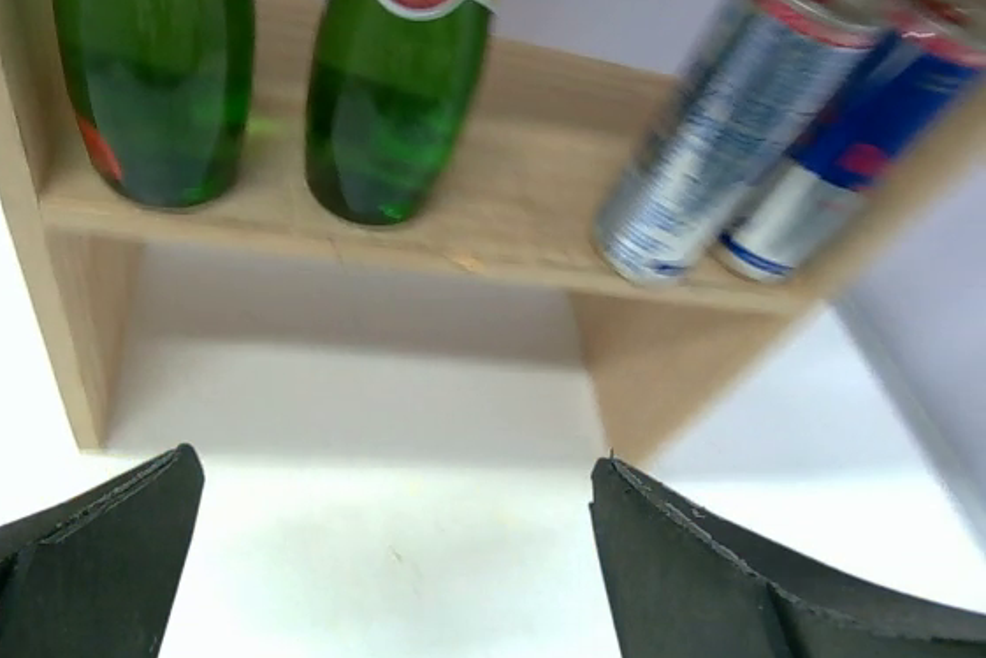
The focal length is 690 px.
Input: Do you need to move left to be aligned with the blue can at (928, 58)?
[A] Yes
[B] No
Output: [B]
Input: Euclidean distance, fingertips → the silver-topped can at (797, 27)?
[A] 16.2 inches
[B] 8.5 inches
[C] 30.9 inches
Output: [B]
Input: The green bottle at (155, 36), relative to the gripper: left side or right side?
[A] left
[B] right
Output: [A]
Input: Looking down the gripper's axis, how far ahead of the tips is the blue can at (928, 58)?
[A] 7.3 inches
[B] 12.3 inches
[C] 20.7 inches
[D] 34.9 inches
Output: [A]
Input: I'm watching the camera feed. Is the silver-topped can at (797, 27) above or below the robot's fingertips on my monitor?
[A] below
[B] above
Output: [B]
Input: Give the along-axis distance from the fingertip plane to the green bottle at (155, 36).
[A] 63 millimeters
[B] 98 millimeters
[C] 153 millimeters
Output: [C]
